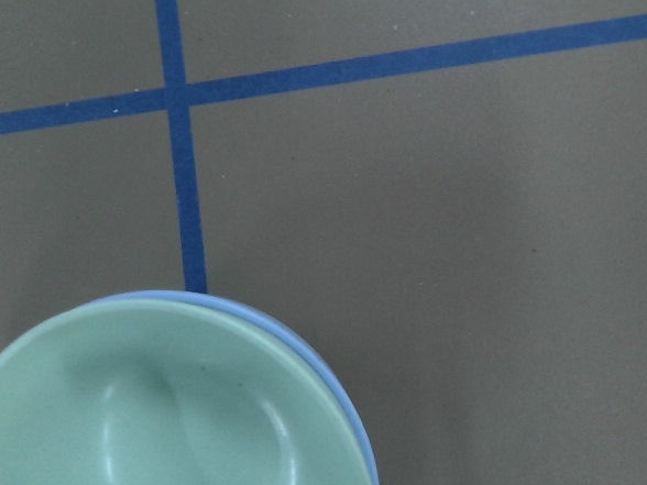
[request] Say the depth of the point at (184, 164). Measure in centimetres.
[reply] 22.3cm
[request] What distance separates the point at (362, 327) from the camera? Measure in centimetres.
[reply] 21.4cm
[request] The point at (284, 189) is how far from the camera? Measure in centimetres.
[reply] 21.8cm
[request] Can you tell how far the point at (172, 222) is from the camera? Measure in centimetres.
[reply] 22.3cm
[request] What is the depth value of the point at (135, 24)? Measure in centimetres.
[reply] 22.6cm
[request] does the point at (353, 111) exceed 10cm in distance from the camera
True or false?
[reply] true
[request] If I drew a straight line from the point at (353, 111) to the point at (172, 222), how long would it be? Measure in centimetres.
[reply] 9.2cm
